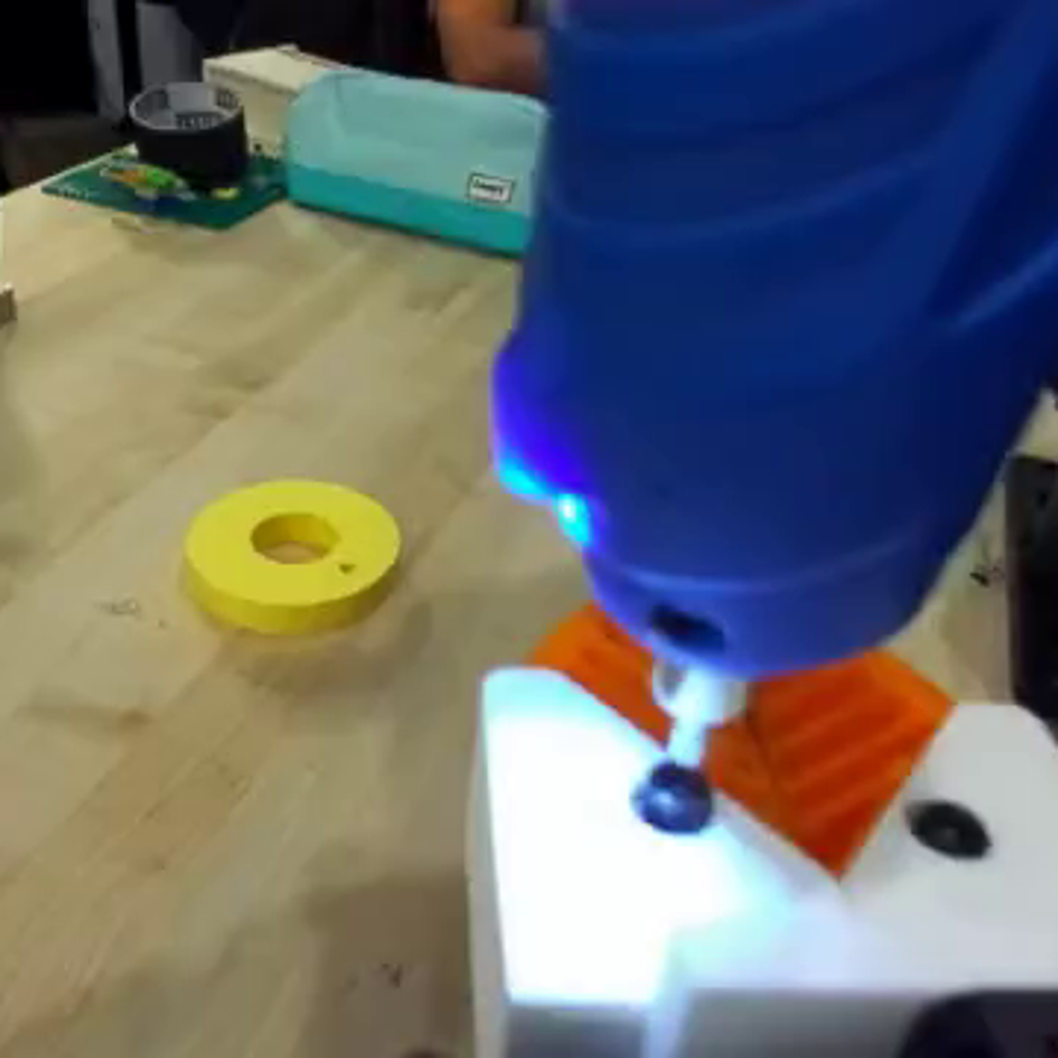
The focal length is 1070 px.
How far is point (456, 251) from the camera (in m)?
0.772
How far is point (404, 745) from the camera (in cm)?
38.2
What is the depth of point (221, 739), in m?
0.380
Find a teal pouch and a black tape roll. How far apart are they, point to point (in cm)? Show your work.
Teal pouch: pixel (412, 151), depth ≈ 77.1 cm
Black tape roll: pixel (189, 116), depth ≈ 81.5 cm
Offset in the image plane ≈ 17.6 cm
Depth offset = 81.5 - 77.1 = 4.4 cm
Straight-line distance = sqrt(offset in the image plane^2 + depth offset^2) = sqrt(17.6^2 + 4.4^2) = 18.1 cm
